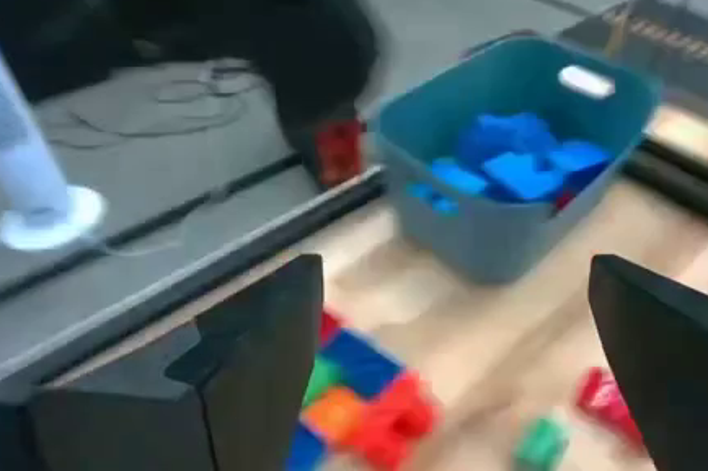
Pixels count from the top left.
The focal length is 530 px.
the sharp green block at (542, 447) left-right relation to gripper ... Right.
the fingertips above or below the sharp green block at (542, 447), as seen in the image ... Above.
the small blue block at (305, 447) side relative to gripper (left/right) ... Left.
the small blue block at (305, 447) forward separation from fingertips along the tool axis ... 17.6 cm.
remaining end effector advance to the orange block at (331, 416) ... 19.6 cm.
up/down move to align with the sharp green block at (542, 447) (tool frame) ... 22.8 cm down.
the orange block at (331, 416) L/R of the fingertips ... Left.
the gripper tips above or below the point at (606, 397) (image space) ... Above.
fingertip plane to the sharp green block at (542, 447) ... 17.1 cm.
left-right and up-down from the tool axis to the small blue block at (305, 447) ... 8.2 cm left / 23.5 cm down.
